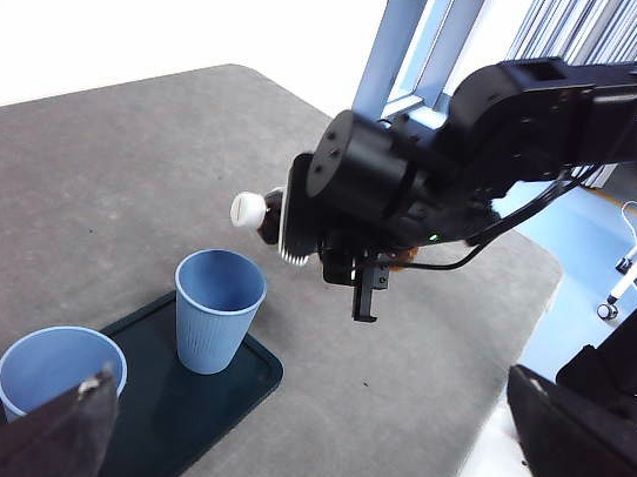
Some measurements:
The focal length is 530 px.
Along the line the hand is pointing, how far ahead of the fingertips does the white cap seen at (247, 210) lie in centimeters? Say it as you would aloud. thirty-two centimetres
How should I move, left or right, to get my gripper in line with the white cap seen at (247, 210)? left
